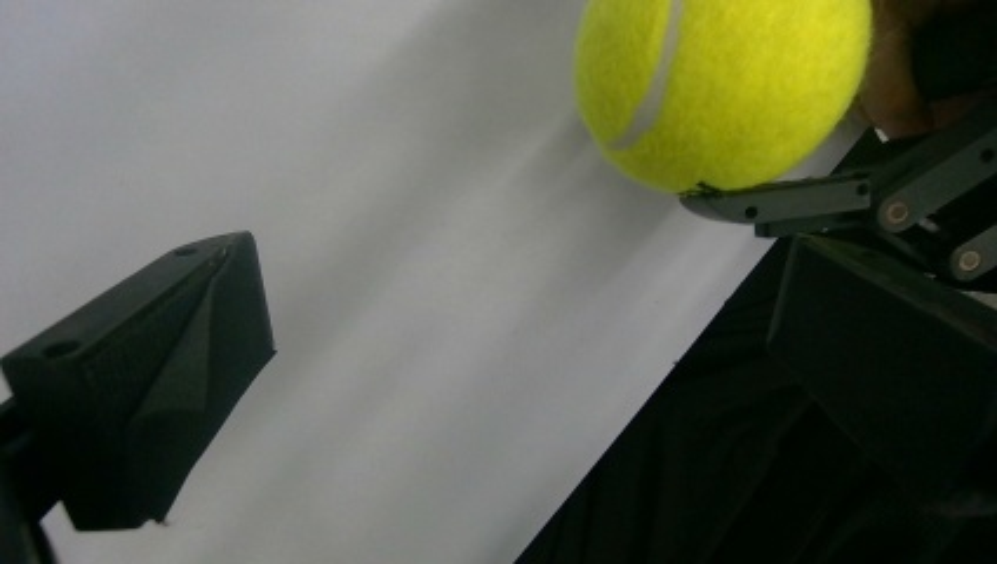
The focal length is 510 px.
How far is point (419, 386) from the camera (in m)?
0.196
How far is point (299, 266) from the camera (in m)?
0.176
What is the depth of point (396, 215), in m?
0.184
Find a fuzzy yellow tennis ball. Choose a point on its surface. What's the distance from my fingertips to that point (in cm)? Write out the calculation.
Where the fingertips would meet: at (521, 260), depth ≈ 10.8 cm
Fuzzy yellow tennis ball: at (718, 90), depth ≈ 11.1 cm
Forward = object depth - fingertip depth = 11.1 - 10.8 = 0.3 cm
Right of the fingertips ≈ 4.3 cm
Down from the fingertips ≈ -3.7 cm
Total distance = sqrt(forward^2 + right^2 + down^2) = sqrt(0.3^2 + 4.3^2 + (-3.7)^2) = 5.7 cm
